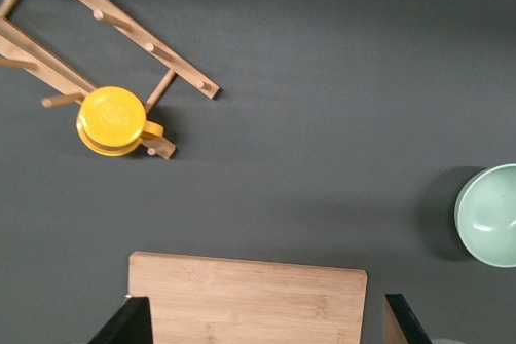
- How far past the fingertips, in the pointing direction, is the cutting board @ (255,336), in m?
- about 0.382m
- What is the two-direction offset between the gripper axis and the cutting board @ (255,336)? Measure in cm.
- left 4.5cm and down 20.7cm
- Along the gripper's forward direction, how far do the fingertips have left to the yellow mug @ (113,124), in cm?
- about 27.5cm
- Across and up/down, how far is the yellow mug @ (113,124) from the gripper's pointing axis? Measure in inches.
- left 7.3in and up 3.5in
